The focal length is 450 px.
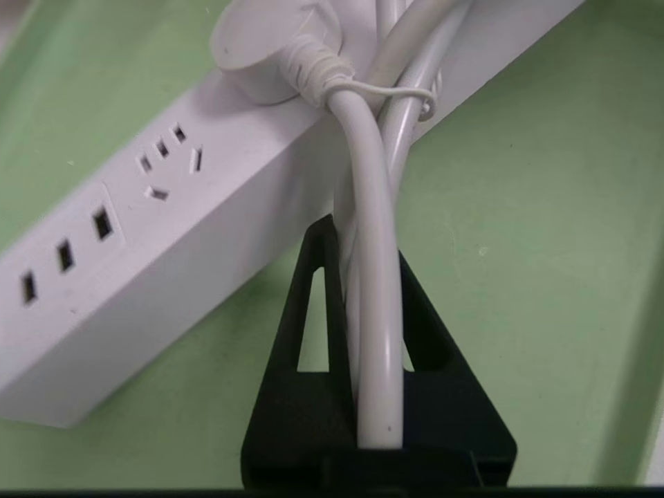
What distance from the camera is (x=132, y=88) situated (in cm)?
17.6

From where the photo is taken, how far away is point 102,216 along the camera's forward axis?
16.5 centimetres

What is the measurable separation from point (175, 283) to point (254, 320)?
0.103ft

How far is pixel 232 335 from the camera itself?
0.521ft

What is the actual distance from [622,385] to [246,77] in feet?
0.551

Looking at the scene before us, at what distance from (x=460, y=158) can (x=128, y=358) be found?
152 millimetres

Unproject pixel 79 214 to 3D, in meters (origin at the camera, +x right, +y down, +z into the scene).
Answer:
(-0.097, -0.013, 0.165)

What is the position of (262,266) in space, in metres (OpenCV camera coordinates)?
(-0.029, 0.007, 0.181)

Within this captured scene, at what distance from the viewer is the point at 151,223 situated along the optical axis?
0.151 m

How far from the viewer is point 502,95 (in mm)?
181

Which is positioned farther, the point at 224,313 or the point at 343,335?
the point at 224,313

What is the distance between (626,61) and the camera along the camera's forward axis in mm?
187

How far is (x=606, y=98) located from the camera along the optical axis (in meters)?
0.183

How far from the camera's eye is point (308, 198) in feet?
0.555

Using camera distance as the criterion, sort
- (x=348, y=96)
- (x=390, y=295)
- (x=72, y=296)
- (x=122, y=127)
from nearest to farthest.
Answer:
1. (x=390, y=295)
2. (x=348, y=96)
3. (x=72, y=296)
4. (x=122, y=127)

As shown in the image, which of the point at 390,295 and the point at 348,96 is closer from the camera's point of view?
the point at 390,295

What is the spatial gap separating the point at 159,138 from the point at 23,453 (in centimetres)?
12.2

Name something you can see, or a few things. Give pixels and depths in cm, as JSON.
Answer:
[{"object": "strip", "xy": [144, 236], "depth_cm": 15.0}]
